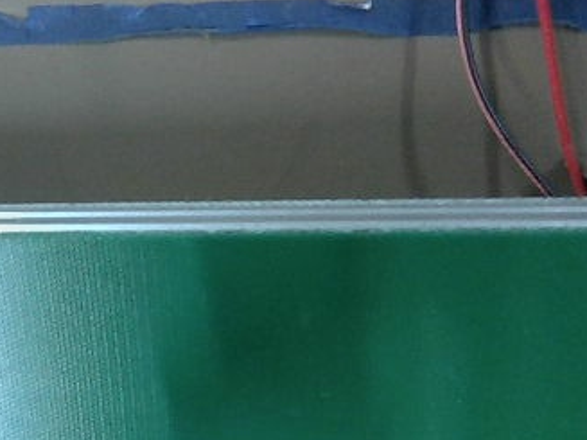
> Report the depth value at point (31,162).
about 0.227 m
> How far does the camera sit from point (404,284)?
about 0.161 m
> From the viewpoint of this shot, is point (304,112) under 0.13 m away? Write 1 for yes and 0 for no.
0
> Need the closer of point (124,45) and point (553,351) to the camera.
point (553,351)
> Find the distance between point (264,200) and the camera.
about 0.227 m
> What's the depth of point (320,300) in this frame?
about 0.162 m
